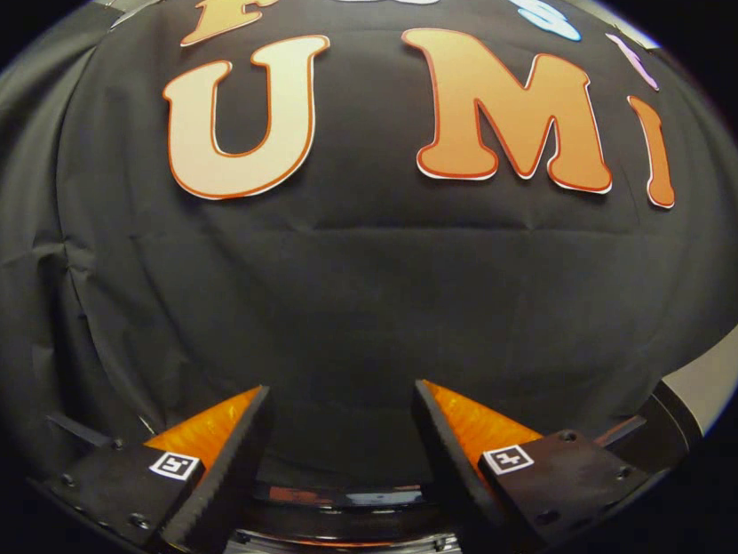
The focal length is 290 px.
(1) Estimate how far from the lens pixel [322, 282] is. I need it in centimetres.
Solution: 44.9 centimetres
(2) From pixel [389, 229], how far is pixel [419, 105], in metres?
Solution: 0.222 metres
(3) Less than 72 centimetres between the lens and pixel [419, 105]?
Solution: yep
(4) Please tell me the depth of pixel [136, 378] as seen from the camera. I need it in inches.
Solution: 19.0 inches
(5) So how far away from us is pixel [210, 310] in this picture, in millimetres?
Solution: 487 millimetres
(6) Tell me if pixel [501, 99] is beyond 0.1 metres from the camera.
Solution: yep
